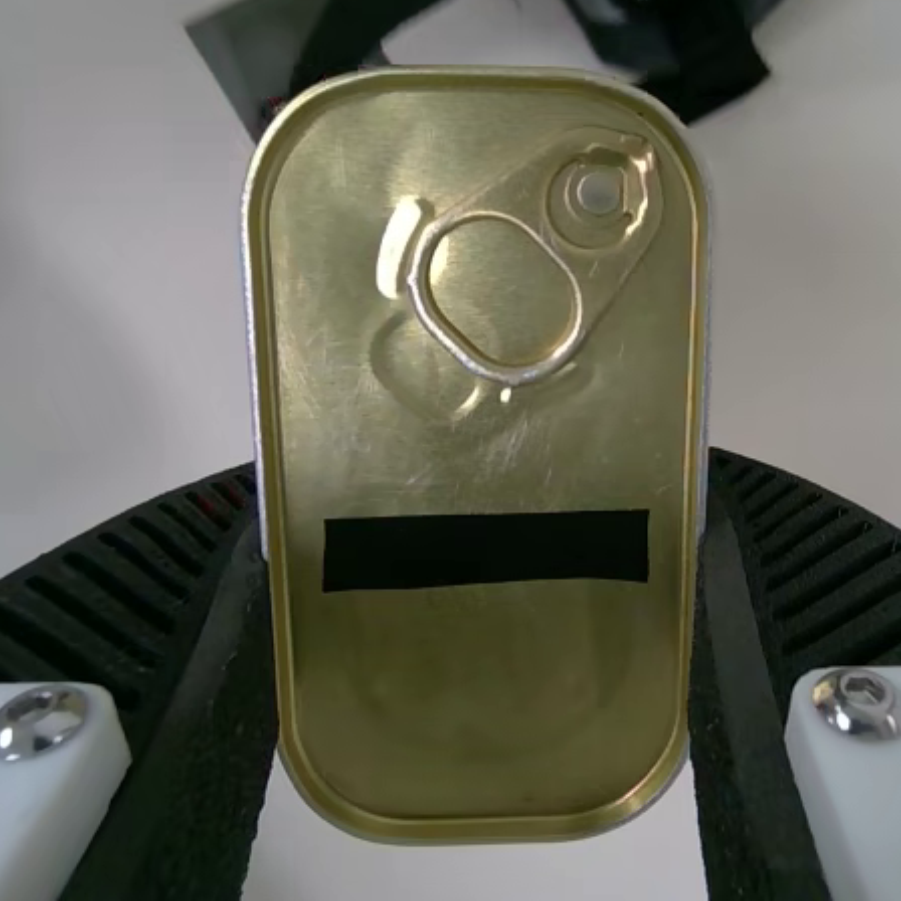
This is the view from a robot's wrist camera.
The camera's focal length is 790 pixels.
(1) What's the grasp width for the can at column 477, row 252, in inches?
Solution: The can at column 477, row 252: about 2.1 in.
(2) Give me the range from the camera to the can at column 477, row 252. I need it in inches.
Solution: Approximately 3.7 in.
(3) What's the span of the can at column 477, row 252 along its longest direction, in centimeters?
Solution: I'd say 9.5 cm.
